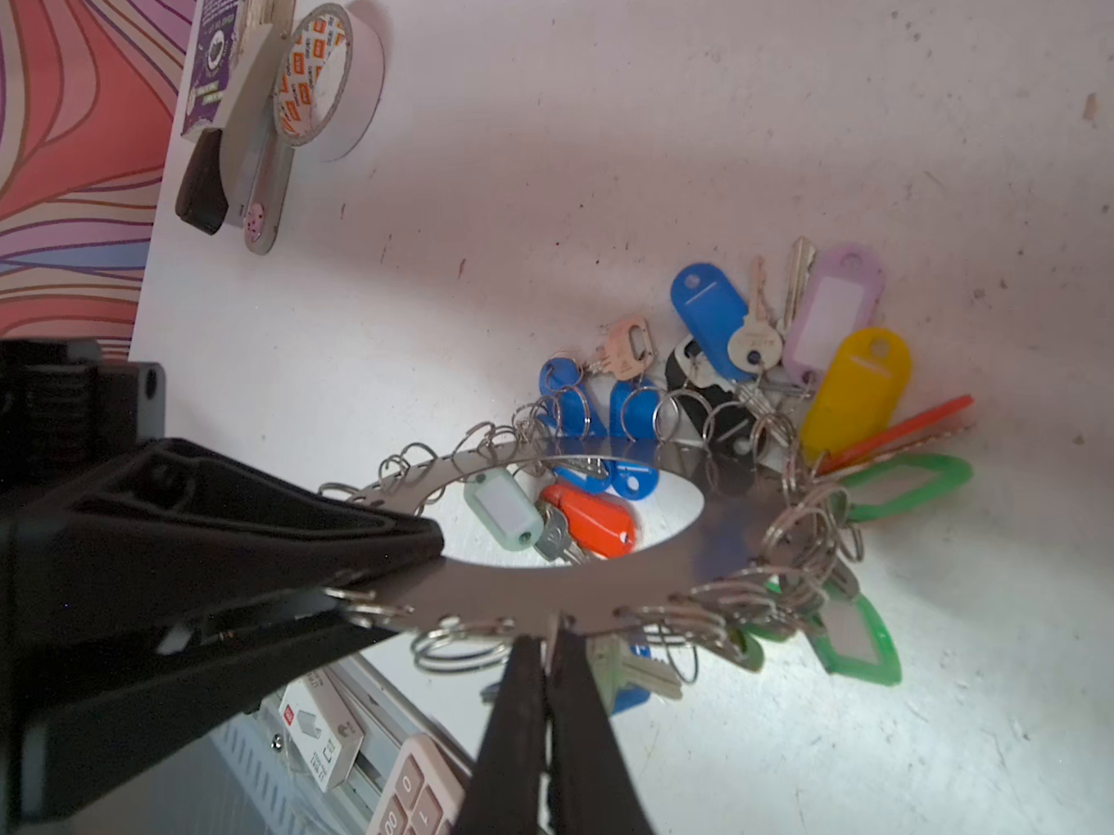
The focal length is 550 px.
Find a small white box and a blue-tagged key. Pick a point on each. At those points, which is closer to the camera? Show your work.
Small white box: at (326, 731), depth ≈ 30.0 cm
Blue-tagged key: at (708, 301), depth ≈ 20.9 cm
Depths: 20.9 < 30.0
Closer: blue-tagged key
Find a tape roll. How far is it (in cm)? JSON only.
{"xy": [332, 66], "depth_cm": 37.4}
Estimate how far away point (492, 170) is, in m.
0.293
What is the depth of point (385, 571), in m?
0.130
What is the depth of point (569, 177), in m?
0.263
